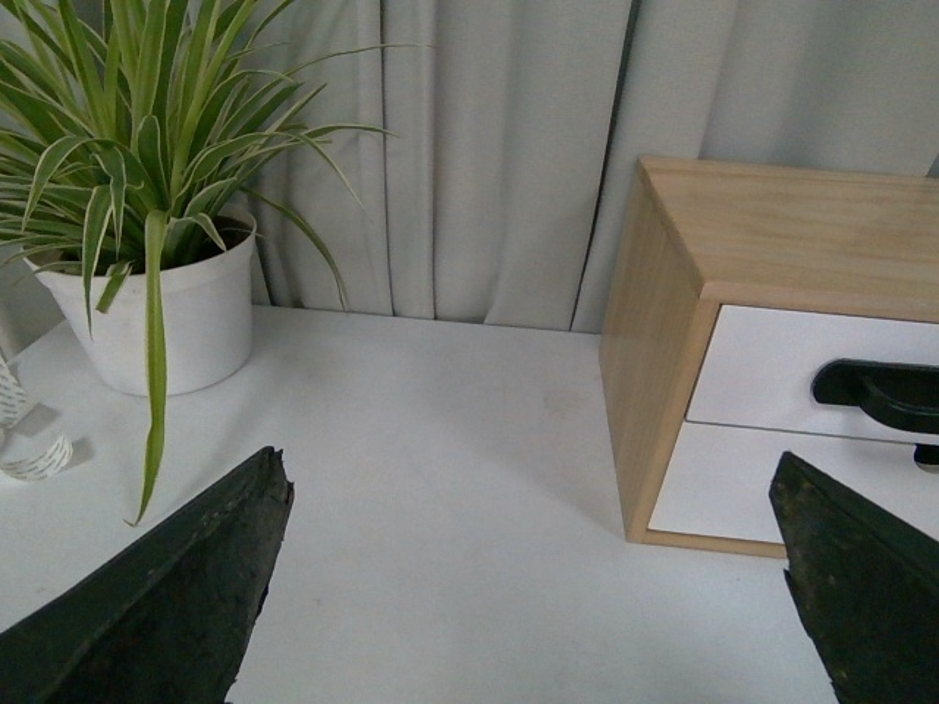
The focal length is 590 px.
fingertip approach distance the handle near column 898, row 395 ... 18 centimetres.
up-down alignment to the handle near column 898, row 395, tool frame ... 10 centimetres down.
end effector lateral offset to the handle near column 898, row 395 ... 22 centimetres right.
